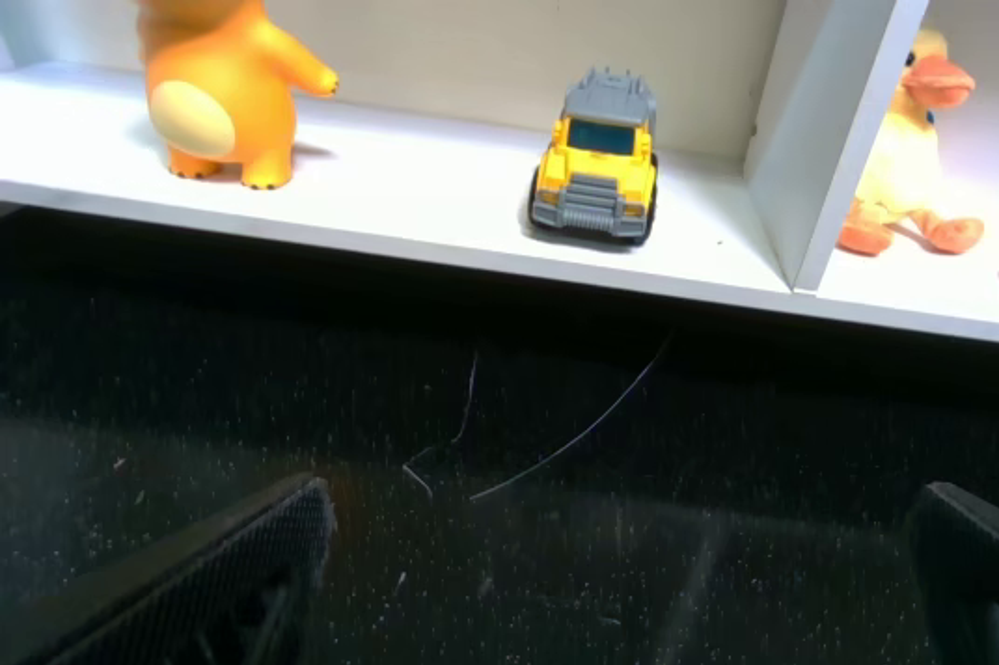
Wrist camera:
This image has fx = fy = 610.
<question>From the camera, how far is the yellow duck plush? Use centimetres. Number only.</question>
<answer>34.7</answer>
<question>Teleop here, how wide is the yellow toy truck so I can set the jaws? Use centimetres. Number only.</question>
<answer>5.5</answer>
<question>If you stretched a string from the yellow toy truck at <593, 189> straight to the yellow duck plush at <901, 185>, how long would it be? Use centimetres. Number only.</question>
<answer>18.7</answer>
